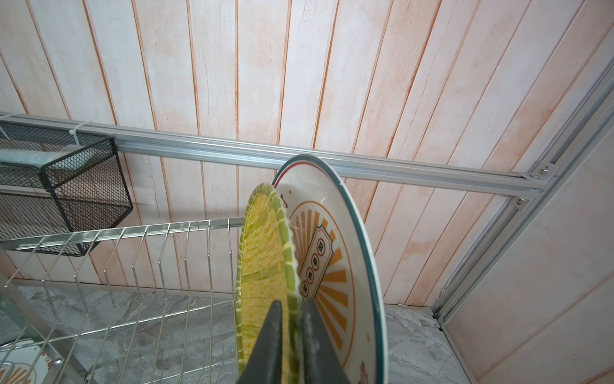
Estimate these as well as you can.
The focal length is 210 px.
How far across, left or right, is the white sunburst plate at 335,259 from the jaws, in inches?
Right 1.2 in
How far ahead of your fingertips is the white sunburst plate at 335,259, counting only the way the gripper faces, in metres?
~0.049 m
